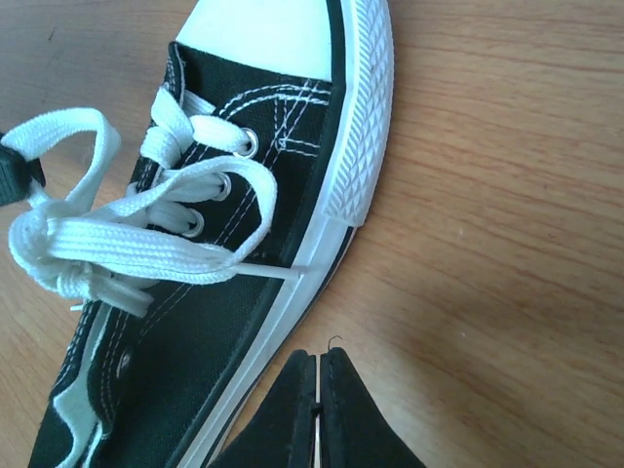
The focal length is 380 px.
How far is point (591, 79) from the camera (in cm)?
10.1
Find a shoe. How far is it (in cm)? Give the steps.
Position in the image: (196, 272)
Edges: (10, 234), (353, 234)
Apparent size = 353 - 10 = 343 px
Actual size: about 8.9 cm
Depth = focal length * actual size / apparent size = 380 * 8.9 / 343 = 9.9 cm
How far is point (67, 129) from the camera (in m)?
0.122
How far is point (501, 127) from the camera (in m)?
0.111
